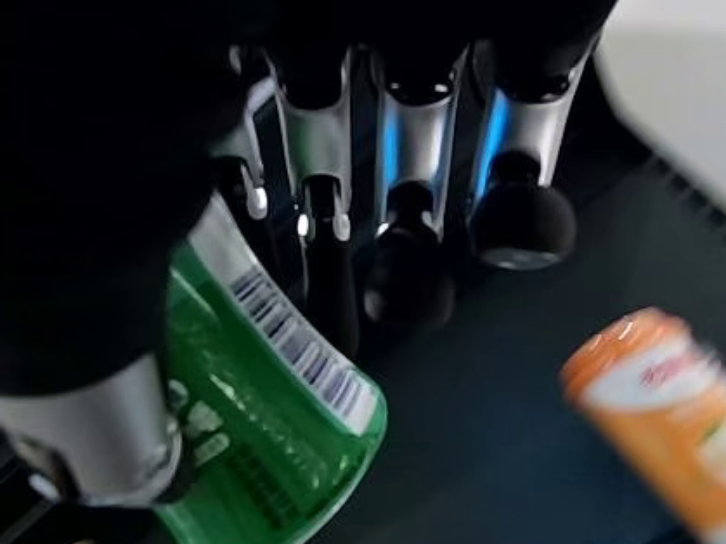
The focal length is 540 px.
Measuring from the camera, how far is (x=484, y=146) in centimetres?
12.7

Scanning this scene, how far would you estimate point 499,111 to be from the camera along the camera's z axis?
0.12 metres

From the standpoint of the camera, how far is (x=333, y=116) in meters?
0.13

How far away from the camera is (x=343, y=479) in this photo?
0.344 ft

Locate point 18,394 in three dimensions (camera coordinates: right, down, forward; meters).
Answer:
(-0.045, 0.016, 0.070)

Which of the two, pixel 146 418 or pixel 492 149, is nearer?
pixel 146 418

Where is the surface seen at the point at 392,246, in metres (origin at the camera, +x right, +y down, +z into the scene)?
(0.007, -0.006, 0.139)

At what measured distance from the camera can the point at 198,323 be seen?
103mm

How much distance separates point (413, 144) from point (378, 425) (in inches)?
2.62

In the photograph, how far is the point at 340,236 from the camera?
0.15m

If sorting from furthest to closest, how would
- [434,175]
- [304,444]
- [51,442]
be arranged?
[434,175], [304,444], [51,442]

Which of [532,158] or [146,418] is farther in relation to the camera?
[532,158]

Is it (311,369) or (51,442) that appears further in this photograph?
(311,369)

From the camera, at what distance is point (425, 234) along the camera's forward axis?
0.14m

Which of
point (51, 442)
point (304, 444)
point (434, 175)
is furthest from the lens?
point (434, 175)

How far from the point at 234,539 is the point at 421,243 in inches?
3.16

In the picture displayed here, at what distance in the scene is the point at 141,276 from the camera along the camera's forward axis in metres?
0.07

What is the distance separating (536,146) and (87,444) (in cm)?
10.1

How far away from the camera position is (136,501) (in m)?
0.09

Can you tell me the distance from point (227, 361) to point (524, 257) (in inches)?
2.60

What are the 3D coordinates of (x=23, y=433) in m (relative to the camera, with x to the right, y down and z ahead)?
(-0.047, 0.023, 0.075)

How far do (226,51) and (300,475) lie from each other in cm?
7.6

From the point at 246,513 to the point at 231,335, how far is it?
0.04 m
